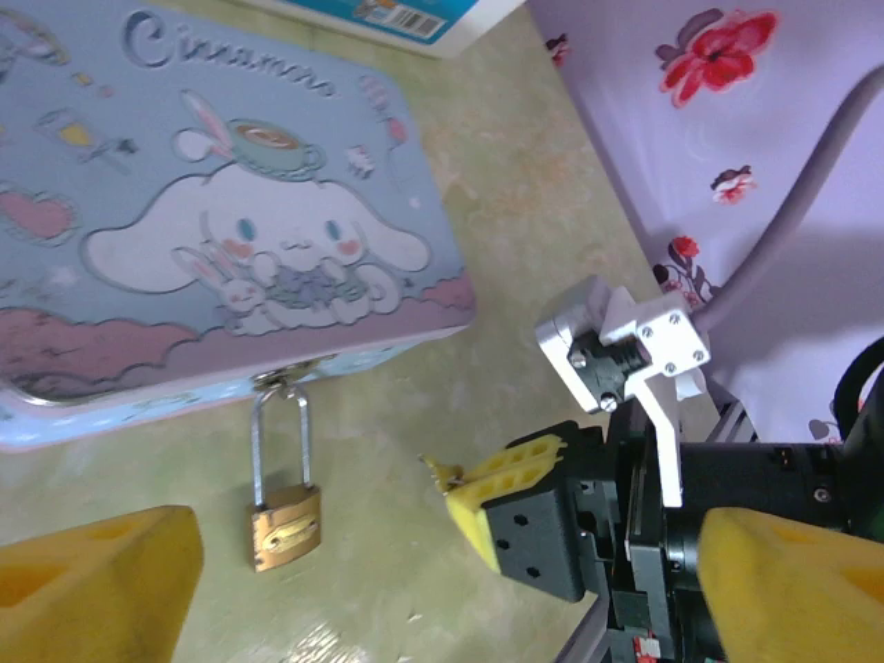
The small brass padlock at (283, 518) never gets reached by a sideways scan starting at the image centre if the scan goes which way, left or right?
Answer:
right
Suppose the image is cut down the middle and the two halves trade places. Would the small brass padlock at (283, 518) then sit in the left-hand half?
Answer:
no
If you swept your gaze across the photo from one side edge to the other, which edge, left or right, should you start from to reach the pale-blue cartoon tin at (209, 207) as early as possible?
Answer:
left
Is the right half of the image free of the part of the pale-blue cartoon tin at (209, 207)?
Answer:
yes
